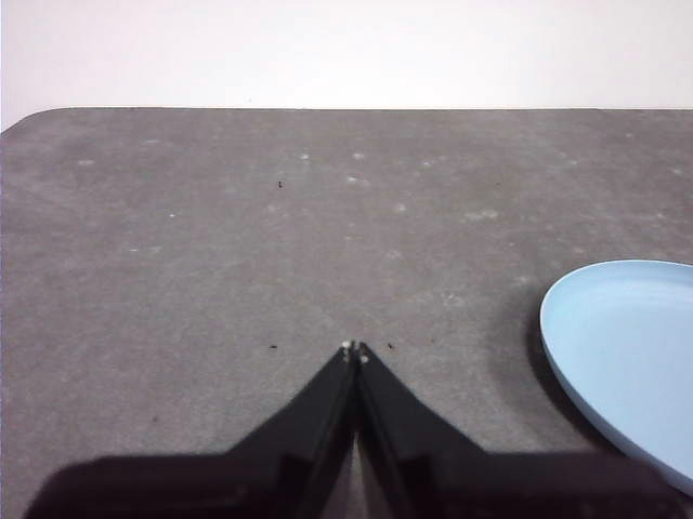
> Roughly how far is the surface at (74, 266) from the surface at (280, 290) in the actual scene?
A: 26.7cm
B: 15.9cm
B
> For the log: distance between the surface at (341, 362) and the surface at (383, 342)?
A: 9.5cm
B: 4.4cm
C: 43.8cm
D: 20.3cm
D
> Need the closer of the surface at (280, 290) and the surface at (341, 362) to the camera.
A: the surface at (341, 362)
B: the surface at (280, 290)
A
